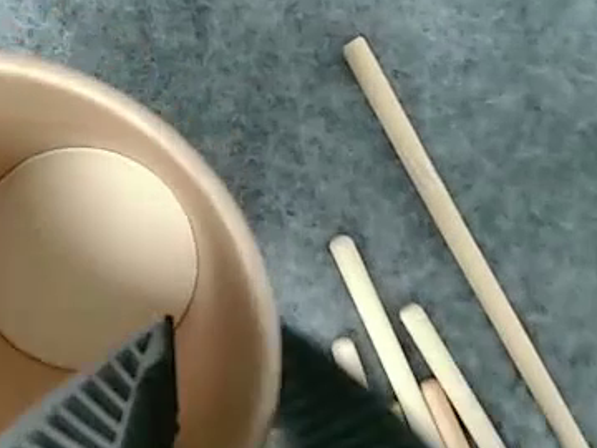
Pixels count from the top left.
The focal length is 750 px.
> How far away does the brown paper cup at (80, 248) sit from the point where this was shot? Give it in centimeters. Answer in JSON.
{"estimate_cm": 16.2}
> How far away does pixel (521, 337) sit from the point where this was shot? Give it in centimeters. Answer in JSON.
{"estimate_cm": 18.6}
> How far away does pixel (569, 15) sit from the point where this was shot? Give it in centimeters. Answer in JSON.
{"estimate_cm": 18.7}
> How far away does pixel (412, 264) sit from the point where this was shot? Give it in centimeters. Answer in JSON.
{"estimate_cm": 19.0}
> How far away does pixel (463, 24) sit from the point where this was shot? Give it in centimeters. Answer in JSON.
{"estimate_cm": 18.6}
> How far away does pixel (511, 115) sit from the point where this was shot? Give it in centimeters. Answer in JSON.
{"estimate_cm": 18.9}
